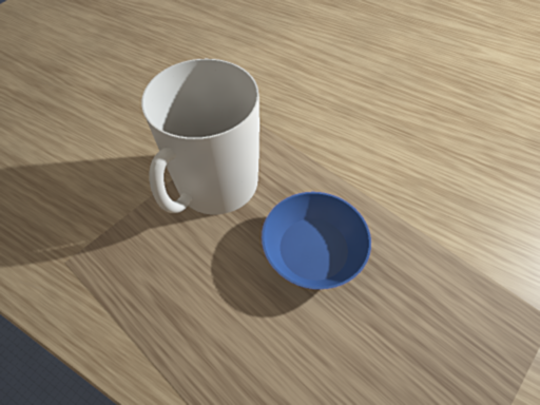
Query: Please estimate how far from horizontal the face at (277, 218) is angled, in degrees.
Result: 59°
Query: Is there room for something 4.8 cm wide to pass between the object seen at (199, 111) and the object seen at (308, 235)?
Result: No
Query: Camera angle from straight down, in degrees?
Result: 33°
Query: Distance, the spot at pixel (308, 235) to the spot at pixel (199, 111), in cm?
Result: 15.1 cm
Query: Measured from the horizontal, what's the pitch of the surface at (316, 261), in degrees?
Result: 0°
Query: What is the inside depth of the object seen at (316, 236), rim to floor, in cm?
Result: 2.1 cm
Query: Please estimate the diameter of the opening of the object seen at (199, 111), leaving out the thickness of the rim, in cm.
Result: 8.5 cm
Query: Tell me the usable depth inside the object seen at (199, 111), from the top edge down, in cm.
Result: 10.0 cm
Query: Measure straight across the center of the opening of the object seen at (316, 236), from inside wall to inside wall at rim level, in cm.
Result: 8.5 cm
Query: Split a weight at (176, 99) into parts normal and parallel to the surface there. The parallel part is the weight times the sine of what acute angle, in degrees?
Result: 88°
